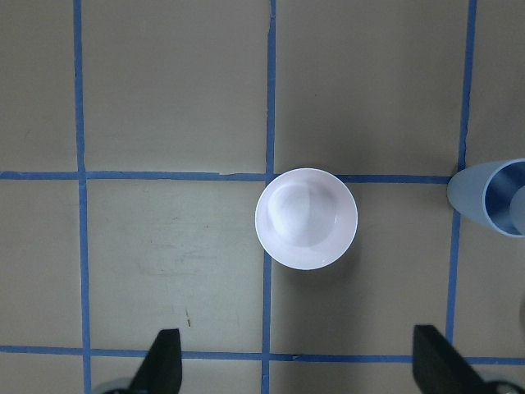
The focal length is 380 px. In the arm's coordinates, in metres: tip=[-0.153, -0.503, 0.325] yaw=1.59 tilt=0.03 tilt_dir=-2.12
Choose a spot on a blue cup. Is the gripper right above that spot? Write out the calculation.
Blue cup: at (481, 190)
Going straight down, the gripper lands at: (280, 219)
Offset right in the picture ≈ 0.203 m
Offset up in the picture ≈ 0.041 m
Picture right, in the arm's axes = (cos(yaw), sin(yaw)) = (cos(1.59), sin(1.59)) = (-0.019, 1.000)
Picture up, in the arm's axes = (-sin(yaw), cos(yaw)) = (-1.000, -0.019)
Move = offset right × picture right + offset up × picture up = 0.203 × (-0.019, 1.000) + 0.041 × (-1.000, -0.019) = (-0.045, 0.202) m
Goal = tip + move = (-0.153, -0.503) + (-0.045, 0.202) = (-0.198, -0.301) m
Length of the move = √((-0.045)² + 0.202²) = 0.207 m
Lined up (within 0.02 m)? 0.207 ≥ 0.02, so no
